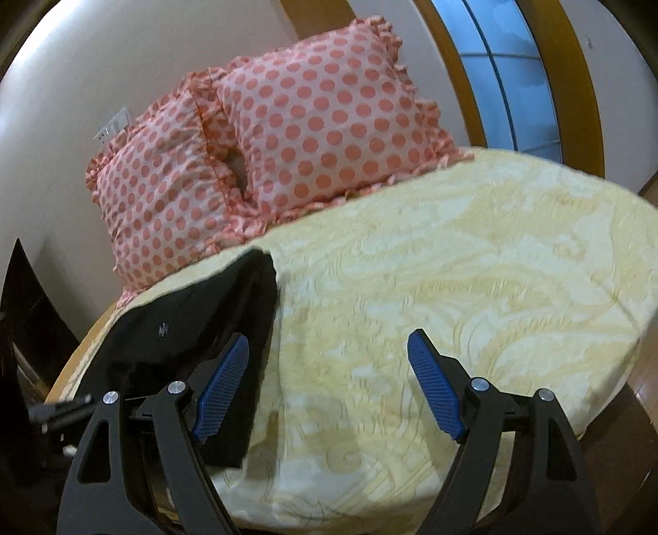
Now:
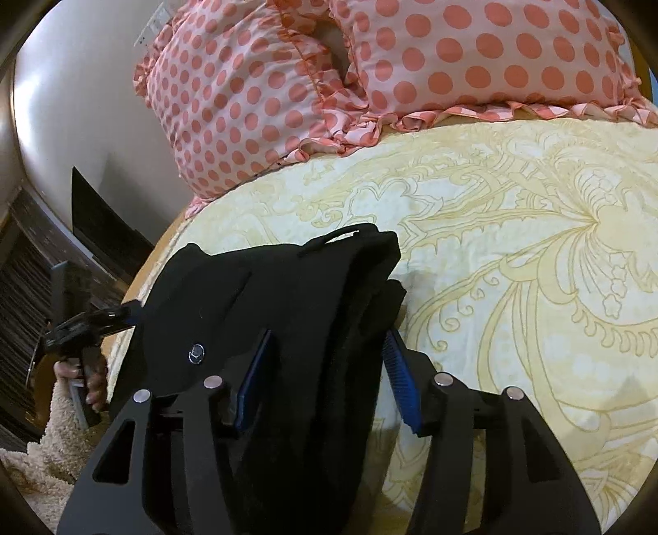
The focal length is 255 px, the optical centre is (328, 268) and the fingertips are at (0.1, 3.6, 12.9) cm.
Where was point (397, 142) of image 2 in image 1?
[276, 231]
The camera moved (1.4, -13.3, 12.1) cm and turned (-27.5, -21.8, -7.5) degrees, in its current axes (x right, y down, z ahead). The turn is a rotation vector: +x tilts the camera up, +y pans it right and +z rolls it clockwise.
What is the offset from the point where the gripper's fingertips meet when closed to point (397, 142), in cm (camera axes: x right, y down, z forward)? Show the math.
In image 1: (276, 231)
Lens distortion: too large to triangulate
Depth by eye ≈ 25.0 cm
Right of the camera ≈ 7.7 cm
Down from the camera ≈ -14.0 cm
From the fingertips = (right, down, depth) - fingertips = (7.7, -14.0, 25.0) - (0.1, 3.6, 12.9) = (7.6, -17.6, 12.1) cm
Between the fingers? no
